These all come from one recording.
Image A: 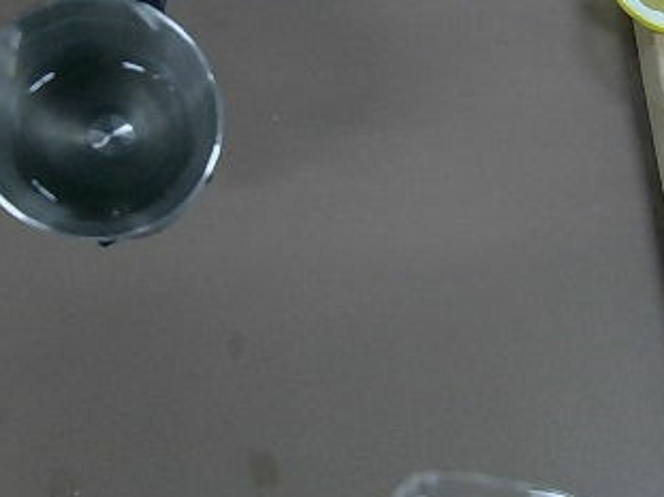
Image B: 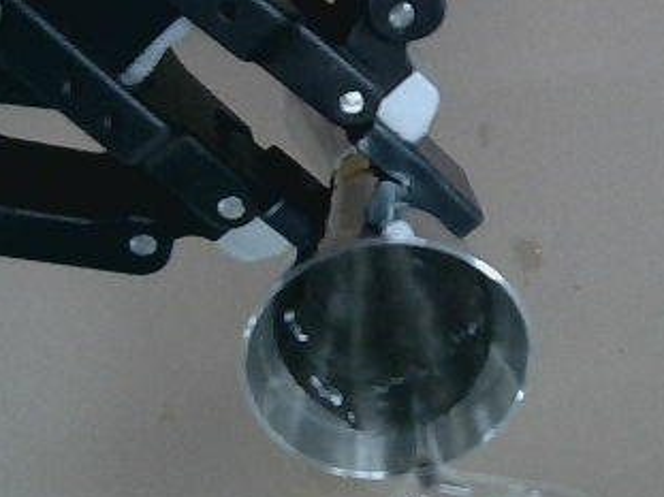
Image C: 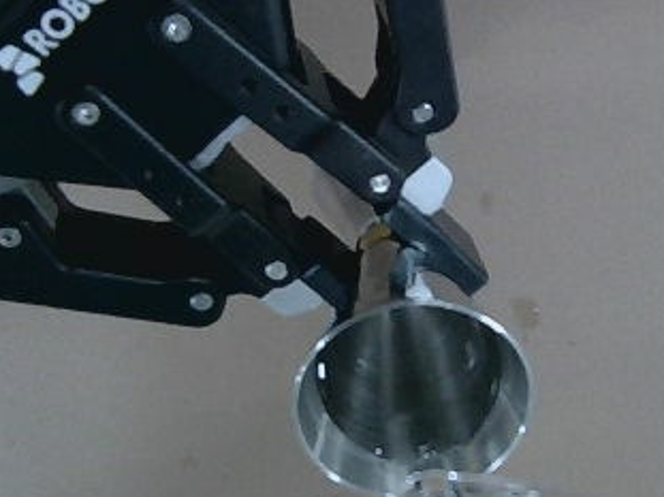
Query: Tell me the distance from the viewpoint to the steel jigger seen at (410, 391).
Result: about 20.9 cm
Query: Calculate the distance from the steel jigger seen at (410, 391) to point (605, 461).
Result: about 25.4 cm
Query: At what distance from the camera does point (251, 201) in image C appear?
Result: about 22.2 cm
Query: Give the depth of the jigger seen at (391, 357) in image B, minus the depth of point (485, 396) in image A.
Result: -24.5 cm
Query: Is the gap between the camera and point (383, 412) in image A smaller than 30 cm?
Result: no
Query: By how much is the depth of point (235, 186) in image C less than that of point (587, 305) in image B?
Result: 16.7 cm
